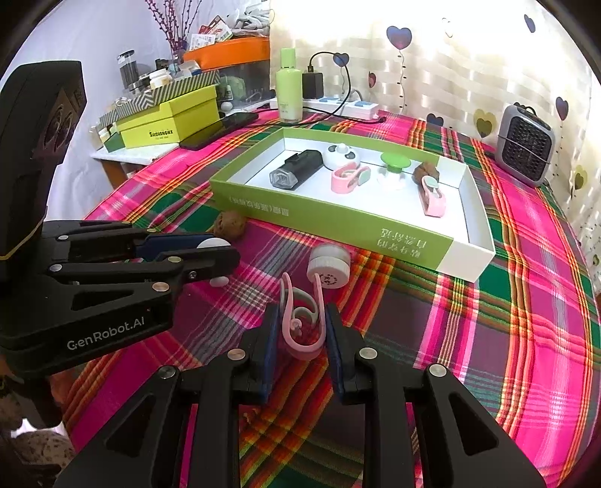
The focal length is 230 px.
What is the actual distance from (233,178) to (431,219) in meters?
0.198

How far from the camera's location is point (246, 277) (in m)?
0.163

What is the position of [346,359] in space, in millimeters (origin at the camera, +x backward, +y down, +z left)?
(-75, 38, -17)

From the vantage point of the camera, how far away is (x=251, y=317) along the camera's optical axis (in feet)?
0.466

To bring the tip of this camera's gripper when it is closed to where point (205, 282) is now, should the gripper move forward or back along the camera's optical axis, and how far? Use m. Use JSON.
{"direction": "forward", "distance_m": 0.033}

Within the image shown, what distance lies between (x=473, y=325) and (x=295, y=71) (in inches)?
17.50

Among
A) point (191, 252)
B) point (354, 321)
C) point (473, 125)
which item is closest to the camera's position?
point (191, 252)

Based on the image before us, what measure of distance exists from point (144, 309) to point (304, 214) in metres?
0.129

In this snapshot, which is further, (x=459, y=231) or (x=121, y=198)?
(x=121, y=198)

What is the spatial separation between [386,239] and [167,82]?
0.530 m

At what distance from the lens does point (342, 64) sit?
1.523 ft

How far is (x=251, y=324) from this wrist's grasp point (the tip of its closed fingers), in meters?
0.033

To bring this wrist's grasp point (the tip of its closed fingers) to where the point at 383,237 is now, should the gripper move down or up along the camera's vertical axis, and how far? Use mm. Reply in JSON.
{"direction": "up", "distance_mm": 47}

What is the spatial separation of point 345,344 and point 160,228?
214 millimetres

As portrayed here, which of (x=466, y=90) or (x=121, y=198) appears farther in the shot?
(x=466, y=90)

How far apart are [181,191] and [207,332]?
0.632 feet

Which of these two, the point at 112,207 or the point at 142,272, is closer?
the point at 142,272

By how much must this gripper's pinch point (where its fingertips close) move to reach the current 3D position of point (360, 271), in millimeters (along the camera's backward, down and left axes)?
(-31, -23, -42)

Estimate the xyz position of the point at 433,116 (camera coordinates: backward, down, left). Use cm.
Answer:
(-41.1, -32.2, -31.9)

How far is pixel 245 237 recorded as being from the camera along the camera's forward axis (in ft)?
0.624

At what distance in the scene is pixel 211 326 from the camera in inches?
5.46

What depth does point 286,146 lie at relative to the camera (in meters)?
0.291

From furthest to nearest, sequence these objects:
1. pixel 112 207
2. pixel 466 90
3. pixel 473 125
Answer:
1. pixel 473 125
2. pixel 466 90
3. pixel 112 207

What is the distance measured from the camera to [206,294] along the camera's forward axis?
0.155 metres

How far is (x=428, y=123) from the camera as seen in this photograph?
0.415 metres

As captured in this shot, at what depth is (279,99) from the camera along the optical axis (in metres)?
0.362

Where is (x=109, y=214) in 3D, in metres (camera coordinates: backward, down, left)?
(-0.247, -0.054, 0.273)
